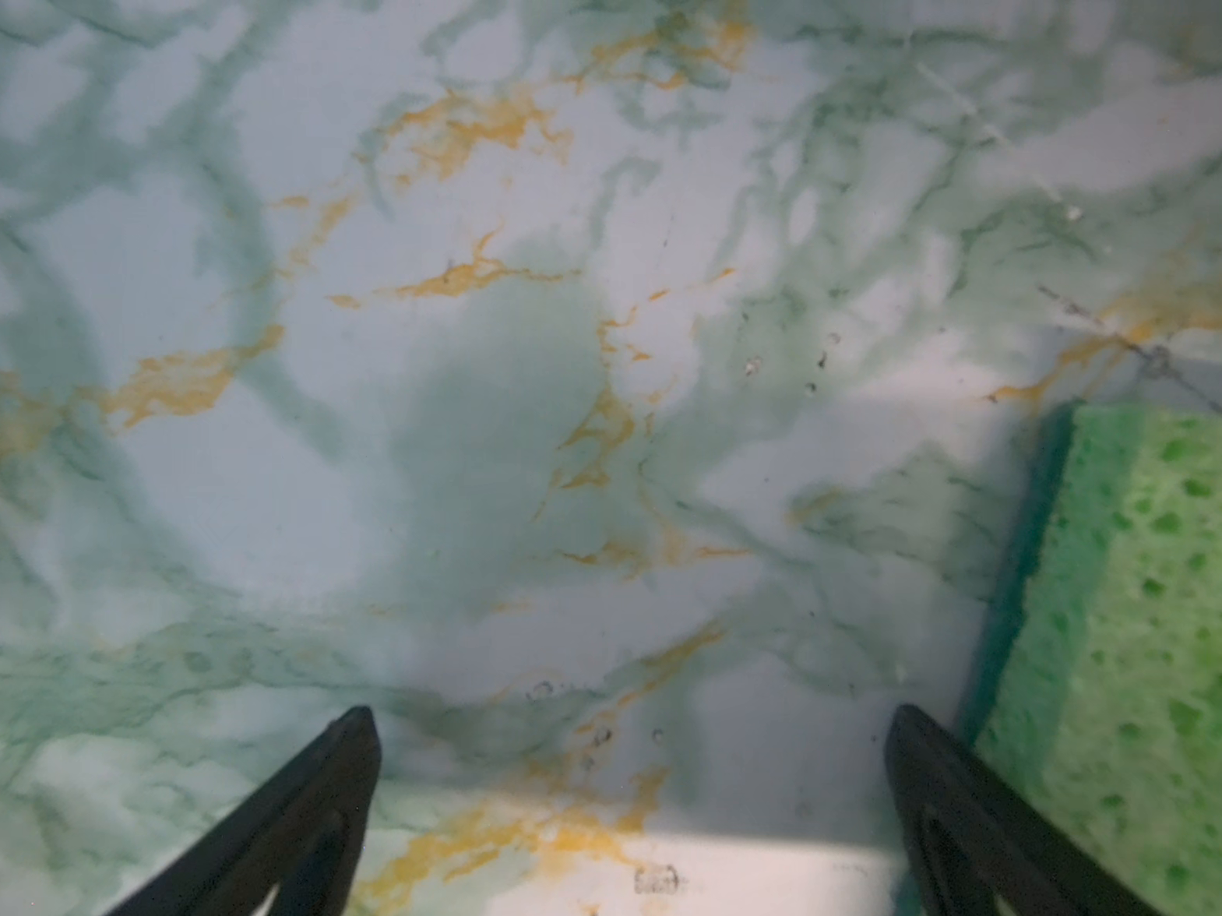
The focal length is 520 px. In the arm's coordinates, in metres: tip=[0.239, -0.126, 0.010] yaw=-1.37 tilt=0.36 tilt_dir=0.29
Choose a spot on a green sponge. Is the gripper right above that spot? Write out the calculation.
Green sponge: pixel (1164, 731)
Spot straight below the gripper: (624, 715)
Offset right in the picture ≈ 0.076 m
Offset up in the picture ≈ 0.013 m, after correcting for the viewing angle (in raw pixels, the point is below the landing spot)
Picture right, in the arm's axes = (cos(yaw), sin(yaw)) = (cos(-1.37), sin(-1.37)) = (0.199, -0.980)
Picture up, in the arm's axes = (-sin(yaw), cos(yaw)) = (0.980, 0.199)
Move = offset right * picture right + offset up * picture up = 0.076 * (0.199, -0.980) + 0.013 * (0.980, 0.199) = (0.028, -0.072) m
Goal = tip + move = (0.239, -0.126) + (0.028, -0.072) = (0.267, -0.198) m
Distance to move = sqrt(0.028^2 + (-0.072)^2) = 0.077 m
Lined up (within 0.02 m)? 0.077 >= 0.02, so no
